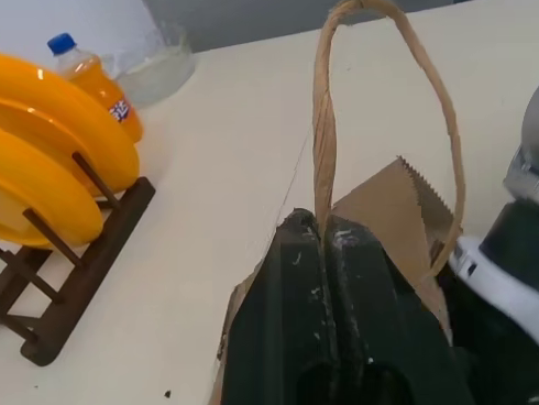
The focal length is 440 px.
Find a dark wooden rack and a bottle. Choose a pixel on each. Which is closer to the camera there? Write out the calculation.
Dark wooden rack: at (44, 334), depth ~ 36.2 cm
Bottle: at (78, 66), depth ~ 48.5 cm
Depths: 36.2 < 48.5
Closer to the camera: dark wooden rack
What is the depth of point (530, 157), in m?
0.172
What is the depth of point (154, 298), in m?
0.375
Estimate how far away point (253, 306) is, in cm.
6.7
